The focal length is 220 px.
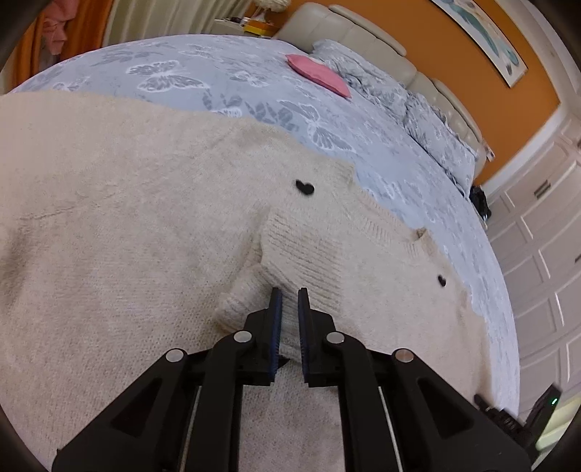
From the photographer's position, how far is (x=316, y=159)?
24.0 cm

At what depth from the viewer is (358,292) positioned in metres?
0.16

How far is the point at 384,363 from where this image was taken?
0.07m

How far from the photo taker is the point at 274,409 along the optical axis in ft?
0.29

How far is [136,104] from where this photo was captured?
0.16 m

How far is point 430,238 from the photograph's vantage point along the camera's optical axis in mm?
283

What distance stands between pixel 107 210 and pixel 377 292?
20.8 centimetres

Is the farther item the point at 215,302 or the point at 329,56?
the point at 329,56

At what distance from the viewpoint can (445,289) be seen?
25.1cm

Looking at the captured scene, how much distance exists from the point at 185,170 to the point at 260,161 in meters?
0.07

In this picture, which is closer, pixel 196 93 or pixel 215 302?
pixel 215 302

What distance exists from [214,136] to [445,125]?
4.905 feet

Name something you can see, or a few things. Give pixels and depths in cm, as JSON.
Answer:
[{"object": "butterfly-print bed", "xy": [225, 73], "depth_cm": 30.1}]

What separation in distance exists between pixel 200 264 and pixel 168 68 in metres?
0.32

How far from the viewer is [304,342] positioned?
79 mm

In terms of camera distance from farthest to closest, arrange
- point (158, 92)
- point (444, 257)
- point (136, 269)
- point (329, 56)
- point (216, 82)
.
1. point (329, 56)
2. point (444, 257)
3. point (216, 82)
4. point (158, 92)
5. point (136, 269)

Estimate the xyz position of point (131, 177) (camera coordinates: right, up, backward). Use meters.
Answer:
(-0.106, 0.039, -0.119)

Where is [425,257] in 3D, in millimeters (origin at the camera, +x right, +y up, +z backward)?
(182, -29, -259)
